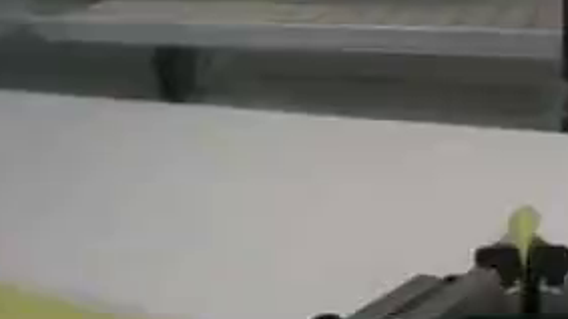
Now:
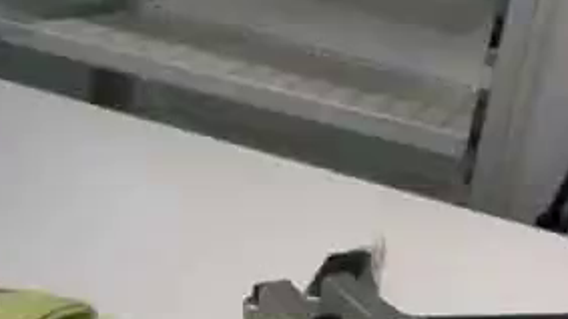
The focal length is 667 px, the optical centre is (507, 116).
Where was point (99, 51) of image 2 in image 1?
[138, 28]
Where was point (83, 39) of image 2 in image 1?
[120, 19]
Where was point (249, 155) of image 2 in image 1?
[294, 124]
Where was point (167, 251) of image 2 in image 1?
[187, 304]
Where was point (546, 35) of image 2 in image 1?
out of view
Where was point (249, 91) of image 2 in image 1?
[304, 35]
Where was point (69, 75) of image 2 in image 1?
[132, 59]
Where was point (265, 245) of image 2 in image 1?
[324, 262]
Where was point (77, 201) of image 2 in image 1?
[69, 247]
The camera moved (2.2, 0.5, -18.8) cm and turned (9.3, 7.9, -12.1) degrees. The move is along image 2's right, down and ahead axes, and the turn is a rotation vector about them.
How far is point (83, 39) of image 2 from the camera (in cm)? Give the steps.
Match in image 1: (120, 19)
Lens distortion: too large to triangulate
Estimated depth ≈ 122.1 cm
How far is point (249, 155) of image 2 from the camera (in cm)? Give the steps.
Match in image 1: (294, 124)
Lens distortion: small
Without the rotation = (294, 124) rotated by (-9.3, -7.9, 12.1) degrees = (177, 178)
Parallax in x = 177 - 249 = -72 px
Pixels from centre = 177 - 507 = -330 px
Depth = (focal length * move right - pixels from centre * move ahead) / parallax = (667 * 2.2 - (-330) * (-18.8)) / (-72) = (1467.4 - 6204) / (-72) = -4736.6 / (-72) = 65.8 cm
